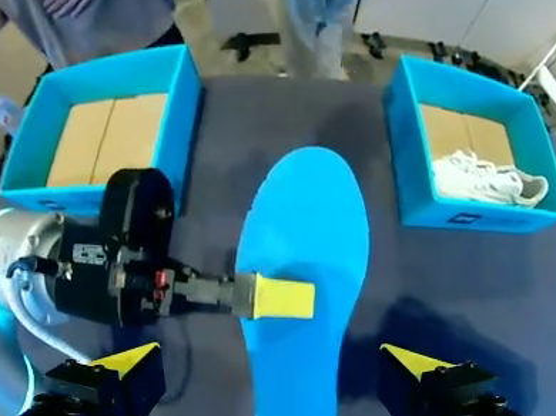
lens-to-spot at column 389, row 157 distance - 57.3 centimeters
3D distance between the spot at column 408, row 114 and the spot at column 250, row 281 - 45.4 centimeters
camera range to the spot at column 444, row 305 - 48.0 centimeters
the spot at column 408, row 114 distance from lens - 48.4 centimeters
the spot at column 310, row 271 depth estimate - 19.2 centimeters
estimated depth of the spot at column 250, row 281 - 16.7 centimeters
